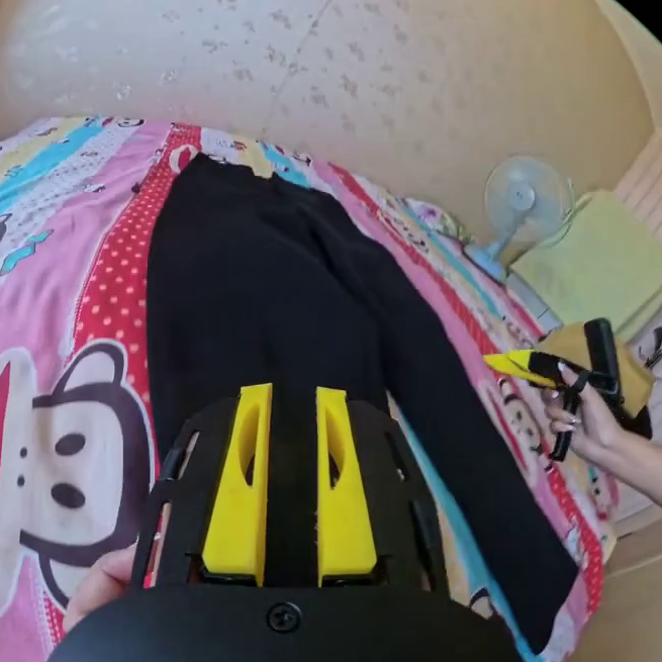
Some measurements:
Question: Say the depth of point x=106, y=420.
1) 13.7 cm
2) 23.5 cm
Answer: 1) 13.7 cm

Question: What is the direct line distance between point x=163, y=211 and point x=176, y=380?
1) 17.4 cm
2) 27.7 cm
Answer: 2) 27.7 cm

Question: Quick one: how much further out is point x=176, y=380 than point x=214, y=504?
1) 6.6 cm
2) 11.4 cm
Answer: 2) 11.4 cm

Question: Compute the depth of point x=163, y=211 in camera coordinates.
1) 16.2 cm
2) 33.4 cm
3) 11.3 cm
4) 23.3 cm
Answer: 2) 33.4 cm

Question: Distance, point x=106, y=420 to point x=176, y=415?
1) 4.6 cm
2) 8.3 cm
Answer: 1) 4.6 cm

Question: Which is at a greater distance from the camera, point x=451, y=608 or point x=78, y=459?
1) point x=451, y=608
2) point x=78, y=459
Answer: 2) point x=78, y=459

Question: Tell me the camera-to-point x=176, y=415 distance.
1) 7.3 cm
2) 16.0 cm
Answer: 2) 16.0 cm

